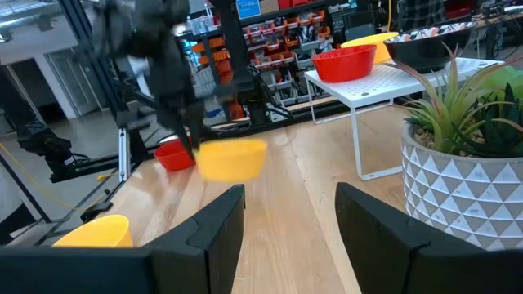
Q1. Which way should you move, and how far in each direction, so you point directly at the red bowl at 344,64? No need to be exact.
A1. Right 13 cm, up 3 cm

Q2. Can you see if the yellow bowl at 104,233 is left of the fingertips?
A2. Yes

Q3. Give me the side offset to the potted plant at 462,142, measured from the fingertips. No need to be exact.
A3. Right 16 cm

Q4. Please tell me how far I should go up or down in the gripper's own frame to center on the yellow bowl at 104,233. No need to be exact.
A4. Down 21 cm

Q5. What is the distance between the camera and the potted plant at 462,142? No need to be exact.
A5. 22 cm

Q6. How much more forward travel do the fingers need to be level with the red bowl at 344,64? No need to be exact.
A6. 39 cm

